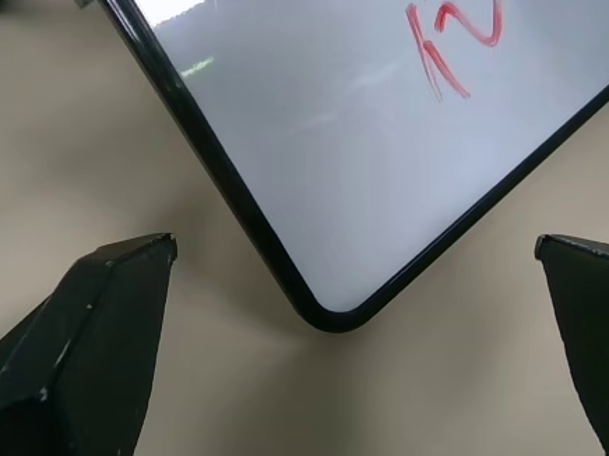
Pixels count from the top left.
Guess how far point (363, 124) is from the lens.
4.4 inches

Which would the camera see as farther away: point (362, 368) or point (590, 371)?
Point (362, 368)

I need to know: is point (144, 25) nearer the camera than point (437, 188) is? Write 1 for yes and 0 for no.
1

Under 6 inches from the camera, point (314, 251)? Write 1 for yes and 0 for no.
1

